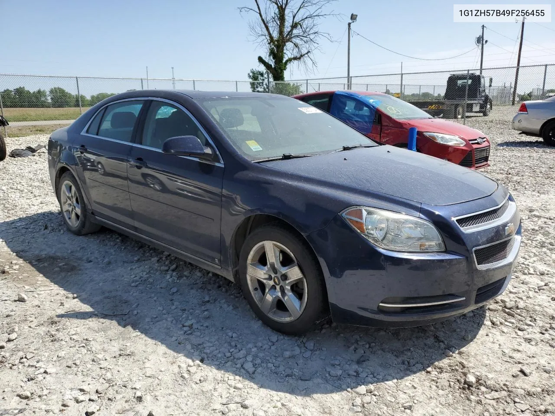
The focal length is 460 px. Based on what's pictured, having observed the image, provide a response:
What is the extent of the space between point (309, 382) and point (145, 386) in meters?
0.93

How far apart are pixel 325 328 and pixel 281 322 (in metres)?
0.35

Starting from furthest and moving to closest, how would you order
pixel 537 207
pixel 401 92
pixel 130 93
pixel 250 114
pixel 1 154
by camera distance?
pixel 401 92
pixel 1 154
pixel 537 207
pixel 130 93
pixel 250 114

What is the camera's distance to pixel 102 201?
459 cm

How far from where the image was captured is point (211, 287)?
12.7 ft

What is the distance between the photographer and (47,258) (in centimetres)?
462

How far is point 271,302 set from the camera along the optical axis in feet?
10.2

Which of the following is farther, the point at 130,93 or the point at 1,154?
the point at 1,154

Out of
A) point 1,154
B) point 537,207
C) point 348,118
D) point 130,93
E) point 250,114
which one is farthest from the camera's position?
point 1,154

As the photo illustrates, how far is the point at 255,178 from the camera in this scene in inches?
123

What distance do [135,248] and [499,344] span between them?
11.5 ft

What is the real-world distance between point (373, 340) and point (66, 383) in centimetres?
191

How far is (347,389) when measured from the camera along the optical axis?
2.55 metres

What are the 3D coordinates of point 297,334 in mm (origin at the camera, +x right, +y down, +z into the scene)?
(130, 832, 3008)

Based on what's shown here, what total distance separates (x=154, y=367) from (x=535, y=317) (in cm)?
264

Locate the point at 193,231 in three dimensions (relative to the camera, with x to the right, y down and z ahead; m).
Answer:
(-0.65, 0.18, 3.54)

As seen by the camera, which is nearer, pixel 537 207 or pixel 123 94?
pixel 123 94

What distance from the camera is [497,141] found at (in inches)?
515

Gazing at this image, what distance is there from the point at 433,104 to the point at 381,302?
1867 cm

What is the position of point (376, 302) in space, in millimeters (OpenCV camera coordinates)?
(572, 544, 2637)

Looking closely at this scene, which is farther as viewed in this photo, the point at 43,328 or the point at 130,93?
the point at 130,93

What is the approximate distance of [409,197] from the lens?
8.94 feet

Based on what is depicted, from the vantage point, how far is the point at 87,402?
2467mm
